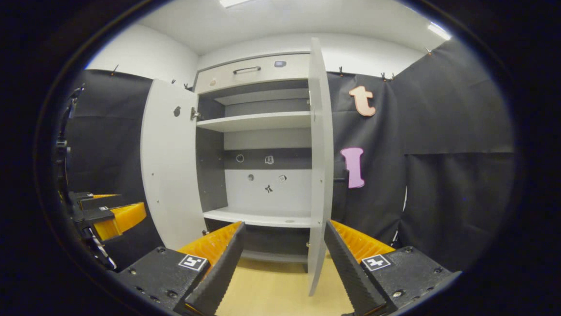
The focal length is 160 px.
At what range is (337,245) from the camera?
0.336 ft

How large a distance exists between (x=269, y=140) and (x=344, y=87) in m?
0.80

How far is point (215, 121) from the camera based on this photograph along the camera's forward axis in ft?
1.69

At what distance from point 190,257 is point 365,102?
1.26 metres

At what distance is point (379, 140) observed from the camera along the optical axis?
3.163ft

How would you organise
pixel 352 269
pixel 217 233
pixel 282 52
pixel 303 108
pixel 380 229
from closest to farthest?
pixel 352 269, pixel 217 233, pixel 282 52, pixel 303 108, pixel 380 229

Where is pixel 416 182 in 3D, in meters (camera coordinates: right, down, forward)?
(0.977, 0.184, 0.778)

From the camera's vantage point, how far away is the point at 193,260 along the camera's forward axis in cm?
6.3

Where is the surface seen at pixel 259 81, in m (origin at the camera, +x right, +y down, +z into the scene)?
(-0.077, -0.316, 0.501)

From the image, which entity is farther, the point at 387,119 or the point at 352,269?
the point at 387,119

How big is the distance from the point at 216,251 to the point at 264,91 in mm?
641

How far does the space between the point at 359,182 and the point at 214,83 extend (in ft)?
3.44

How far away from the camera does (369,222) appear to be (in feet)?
3.10

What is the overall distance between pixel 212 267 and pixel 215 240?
3.8cm

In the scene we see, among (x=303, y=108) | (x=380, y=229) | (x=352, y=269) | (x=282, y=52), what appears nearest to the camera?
(x=352, y=269)

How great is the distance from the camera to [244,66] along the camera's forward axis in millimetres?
506

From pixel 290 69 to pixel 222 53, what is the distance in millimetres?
1279

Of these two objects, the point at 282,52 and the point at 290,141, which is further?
the point at 290,141

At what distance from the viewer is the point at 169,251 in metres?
0.06

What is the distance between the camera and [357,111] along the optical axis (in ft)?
3.18

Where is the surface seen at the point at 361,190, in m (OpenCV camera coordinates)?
(0.566, 0.255, 0.962)

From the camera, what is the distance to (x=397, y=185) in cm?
91.2
